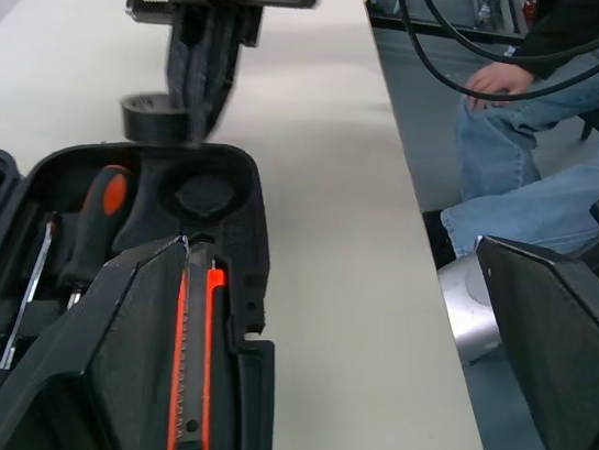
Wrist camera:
Pick the farther one: the utility knife near <197, 371> or the spot at pixel <17, 210>. Answer in a sentence.
The more distant is the spot at pixel <17, 210>.
How far would I have to move to get from the utility knife near <197, 371> to the orange-and-black screwdriver handle near <100, 210> in a straight line, in centimetres? Answer in a sentence.
My estimate is 11.2 centimeters.
I need the depth offset of the orange-and-black screwdriver handle near <100, 210> relative to the spot at pixel <378, 386>, please. (in centimetres) Tell me briefly.
Around 3.3 centimeters, I think.
Can you tell how far the spot at pixel <367, 20> is from the camera, in centimetres? Tell me briefly.
Approximately 47.9 centimeters.
How far away does the spot at pixel <331, 142> sit from the point where this was shot, in centimetres? Answer in a sentence.
It's roughly 33.5 centimeters from the lens.
Kindly provide the distance between the spot at pixel <100, 429> and the spot at pixel <266, 253>. (in centimetres) Answer in a sentence.
My estimate is 16.5 centimeters.
Compare the depth of the spot at pixel <266, 253> and the spot at pixel <379, 237>; which is closer to the camera? Answer in a sentence.
I'd say the spot at pixel <266, 253>.
Work out how far the spot at pixel <100, 429> is from the camera's viewpoint. (in centimetres) Tell me briefly.
Looks like 6.3 centimeters.
